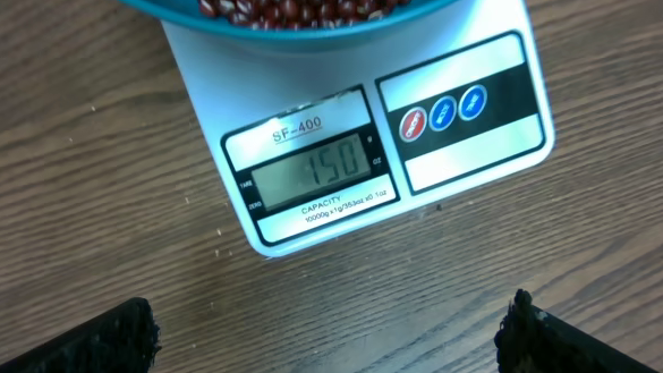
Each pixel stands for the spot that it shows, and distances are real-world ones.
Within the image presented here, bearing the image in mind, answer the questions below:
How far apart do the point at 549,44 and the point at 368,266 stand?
0.145 meters

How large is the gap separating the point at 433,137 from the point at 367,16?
63 millimetres

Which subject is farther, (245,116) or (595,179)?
(595,179)

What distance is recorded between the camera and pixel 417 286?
0.190 metres

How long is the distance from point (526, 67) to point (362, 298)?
136mm

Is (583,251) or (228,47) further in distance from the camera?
(583,251)

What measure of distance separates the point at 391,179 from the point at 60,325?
0.186 meters

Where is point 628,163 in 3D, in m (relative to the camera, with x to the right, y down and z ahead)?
(0.154, -0.012, 0.187)

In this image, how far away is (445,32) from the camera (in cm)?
16.1

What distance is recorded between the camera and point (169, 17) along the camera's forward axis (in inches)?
3.23

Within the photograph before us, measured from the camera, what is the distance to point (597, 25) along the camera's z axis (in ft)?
0.599

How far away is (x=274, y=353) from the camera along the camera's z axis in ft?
0.630

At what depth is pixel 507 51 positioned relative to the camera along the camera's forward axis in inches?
6.41

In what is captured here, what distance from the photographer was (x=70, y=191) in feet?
0.613

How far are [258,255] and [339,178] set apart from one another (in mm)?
60

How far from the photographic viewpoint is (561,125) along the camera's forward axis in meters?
0.185

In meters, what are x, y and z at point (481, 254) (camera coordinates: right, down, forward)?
(0.078, 0.035, 0.189)

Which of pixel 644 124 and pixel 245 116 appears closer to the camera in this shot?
pixel 245 116

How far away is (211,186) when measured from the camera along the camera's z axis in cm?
18.7

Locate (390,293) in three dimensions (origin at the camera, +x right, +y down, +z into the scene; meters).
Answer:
(0.031, 0.055, 0.191)

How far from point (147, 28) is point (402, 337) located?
0.203 metres
